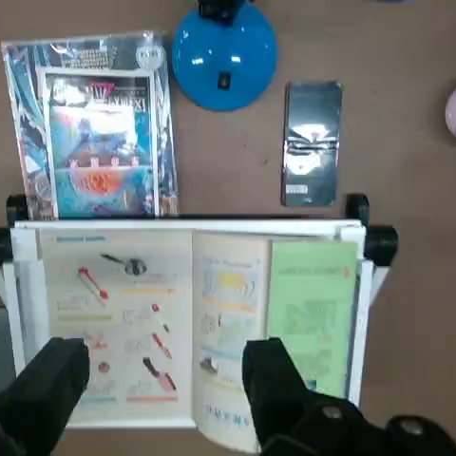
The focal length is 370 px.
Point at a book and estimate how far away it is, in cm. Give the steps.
Location: (166, 306)
Opposite edges: (50, 329), (349, 349)
Apparent size = sqrt((349 - 50)^2 + (349 - 329)^2) = 300 px
Actual size: about 33.4 cm
Depth = focal length * actual size / apparent size = 370 * 33.4 / 300 = 41.2 cm
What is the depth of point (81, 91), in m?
0.46
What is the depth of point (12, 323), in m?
0.43
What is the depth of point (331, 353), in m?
0.38
